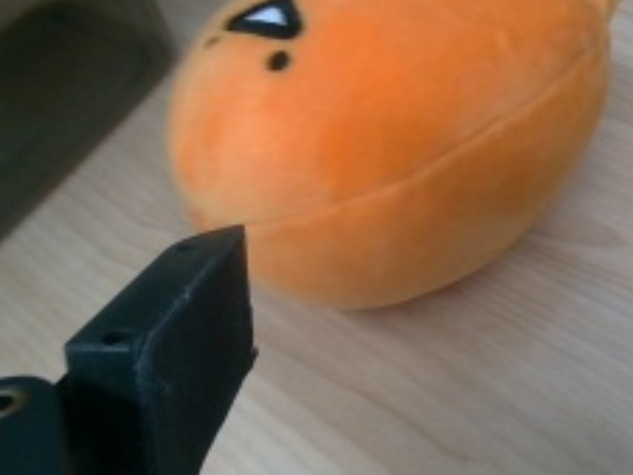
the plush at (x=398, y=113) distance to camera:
5.7 in
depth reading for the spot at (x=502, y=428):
7.4 in
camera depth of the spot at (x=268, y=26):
6.3 in
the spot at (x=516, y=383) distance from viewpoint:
7.6 in
